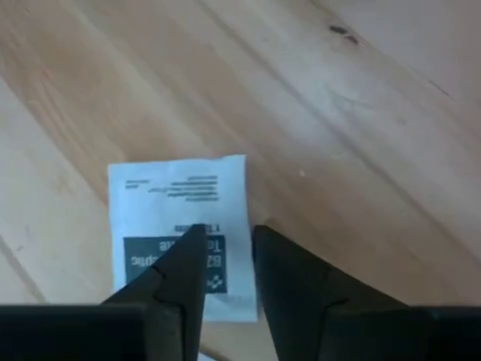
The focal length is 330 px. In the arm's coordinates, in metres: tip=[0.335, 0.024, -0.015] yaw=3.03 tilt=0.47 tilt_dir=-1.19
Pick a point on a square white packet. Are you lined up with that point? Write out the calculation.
Square white packet: pixel (171, 195)
Where the gripper would land: (230, 235)
Offset right in the image ≈ -0.021 m
Offset up in the image ≈ 0.013 m
Image right, in the arm's axes = (cos(yaw), sin(yaw)) = (cos(3.03), sin(3.03)) = (-0.994, 0.111)
Image up, in the arm's axes = (-sin(yaw), cos(yaw)) = (-0.111, -0.994)
Move = offset right × image right + offset up × image up = -0.021 × (-0.994, 0.111) + 0.013 × (-0.111, -0.994) = (0.019, -0.015) m
Target = tip + move = (0.335, 0.024) + (0.019, -0.015) = (0.354, 0.009) m
Length of the move = √(0.019² + (-0.015)²) = 0.024 m
Lined up (within 0.02 m)? 0.024 ≥ 0.02, so no
